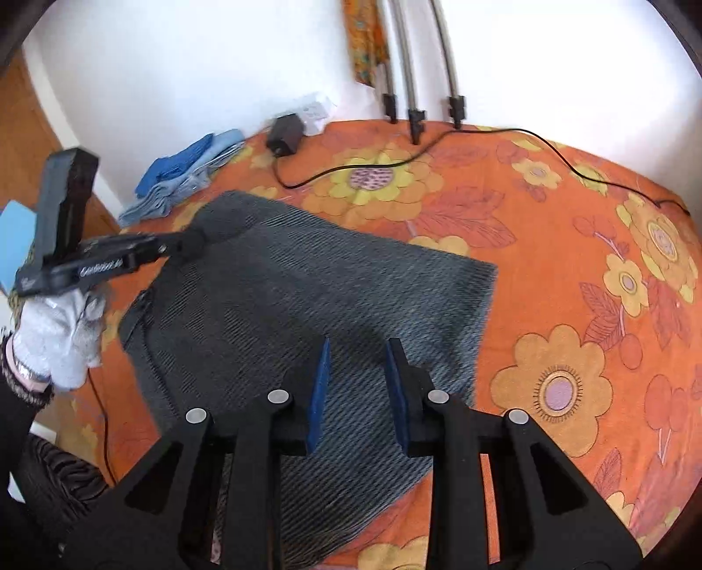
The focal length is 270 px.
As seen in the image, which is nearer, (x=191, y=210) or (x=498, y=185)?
(x=498, y=185)

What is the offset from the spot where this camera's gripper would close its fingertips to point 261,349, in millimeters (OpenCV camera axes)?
(-50, 2, 7)

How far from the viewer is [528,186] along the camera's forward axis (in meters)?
0.249

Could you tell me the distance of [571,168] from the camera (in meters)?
0.255

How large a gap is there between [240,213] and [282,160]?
0.716 feet

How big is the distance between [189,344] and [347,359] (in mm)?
105

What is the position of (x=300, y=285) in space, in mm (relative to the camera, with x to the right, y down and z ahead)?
(-30, 5, 154)

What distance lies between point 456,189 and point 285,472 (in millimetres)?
286

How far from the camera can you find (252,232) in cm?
19.3

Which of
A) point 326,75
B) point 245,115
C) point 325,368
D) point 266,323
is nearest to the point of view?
point 325,368

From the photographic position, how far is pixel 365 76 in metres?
0.325

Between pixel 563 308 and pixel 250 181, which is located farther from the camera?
pixel 250 181

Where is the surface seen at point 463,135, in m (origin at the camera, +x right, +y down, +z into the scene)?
(0.161, -0.206, 0.332)

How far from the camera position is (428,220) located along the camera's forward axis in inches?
9.65

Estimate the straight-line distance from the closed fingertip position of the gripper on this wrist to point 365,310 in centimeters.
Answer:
2.2

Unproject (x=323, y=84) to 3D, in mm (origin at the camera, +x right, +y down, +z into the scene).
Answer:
(-50, -331, 377)

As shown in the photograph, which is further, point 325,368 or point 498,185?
point 498,185

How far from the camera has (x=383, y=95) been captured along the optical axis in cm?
35.1

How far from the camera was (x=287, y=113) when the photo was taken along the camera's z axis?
0.372m

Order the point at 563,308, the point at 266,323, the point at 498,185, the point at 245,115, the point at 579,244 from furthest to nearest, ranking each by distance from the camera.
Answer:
1. the point at 245,115
2. the point at 498,185
3. the point at 579,244
4. the point at 563,308
5. the point at 266,323

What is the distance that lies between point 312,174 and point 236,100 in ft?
1.074

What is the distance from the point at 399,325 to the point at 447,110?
1.250 ft

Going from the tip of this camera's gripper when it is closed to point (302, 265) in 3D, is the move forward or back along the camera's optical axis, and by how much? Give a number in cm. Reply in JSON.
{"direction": "forward", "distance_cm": 3.4}

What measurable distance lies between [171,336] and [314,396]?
0.450 feet

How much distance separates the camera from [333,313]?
0.140 meters

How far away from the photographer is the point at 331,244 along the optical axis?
0.174m

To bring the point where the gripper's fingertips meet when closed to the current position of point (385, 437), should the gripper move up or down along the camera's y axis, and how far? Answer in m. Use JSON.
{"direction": "down", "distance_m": 0.037}
